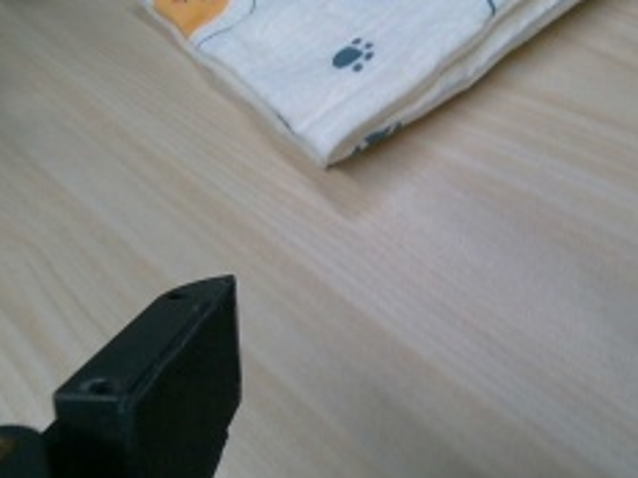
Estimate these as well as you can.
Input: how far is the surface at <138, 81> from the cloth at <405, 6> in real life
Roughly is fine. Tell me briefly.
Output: roughly 11 centimeters
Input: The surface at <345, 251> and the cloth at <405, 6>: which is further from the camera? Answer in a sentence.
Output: The cloth at <405, 6> is further.
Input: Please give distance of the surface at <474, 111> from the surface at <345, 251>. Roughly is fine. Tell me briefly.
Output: Roughly 6 centimeters.
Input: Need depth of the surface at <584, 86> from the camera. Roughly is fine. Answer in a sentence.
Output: Its depth is about 18 centimeters.
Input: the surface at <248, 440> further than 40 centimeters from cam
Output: Nope.
